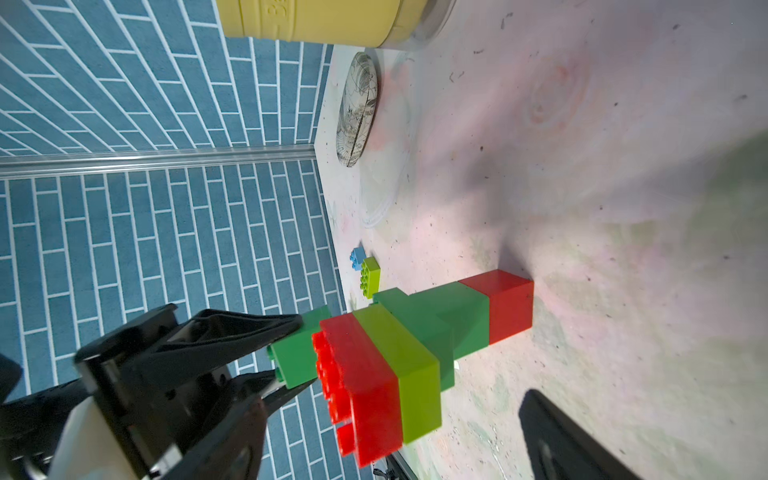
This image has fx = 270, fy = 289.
which way from the light-blue brick seen at [357, 257] is the gripper in the image, left or right? Format: JSON
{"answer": "right"}
As the frame is displayed, does the loose lime brick seen at [370, 276] sit down or up from the green brick seen at [295, 357]? Format: JSON
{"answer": "up"}
With the gripper held still, toward which side of the image should the loose lime brick seen at [370, 276] be moved to come in line with it? Format: JSON
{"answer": "right"}
Is the red oblong brick seen at [361, 382] aligned with the gripper to within 2.7 centimeters, going by the line the gripper points along? Format: JSON
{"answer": true}
If the goal is clearance from the green brick seen at [295, 357], is the correct sideways move for the gripper right or left? Format: JSON
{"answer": "right"}
